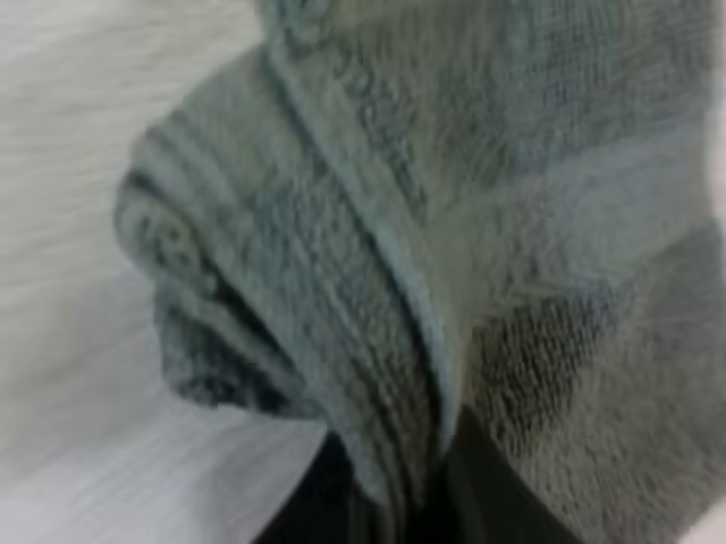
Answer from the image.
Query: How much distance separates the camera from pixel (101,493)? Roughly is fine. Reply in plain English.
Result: Pixel (101,493) is at a depth of 12 cm.
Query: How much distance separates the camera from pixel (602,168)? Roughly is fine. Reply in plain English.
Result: Pixel (602,168) is at a depth of 13 cm.
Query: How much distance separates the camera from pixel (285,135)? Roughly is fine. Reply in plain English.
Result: Pixel (285,135) is at a depth of 10 cm.
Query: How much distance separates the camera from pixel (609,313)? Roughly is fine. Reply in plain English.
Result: Pixel (609,313) is at a depth of 13 cm.
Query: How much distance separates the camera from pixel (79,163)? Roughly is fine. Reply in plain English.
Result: Pixel (79,163) is at a depth of 11 cm.
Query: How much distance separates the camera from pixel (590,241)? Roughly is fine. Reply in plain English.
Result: Pixel (590,241) is at a depth of 13 cm.
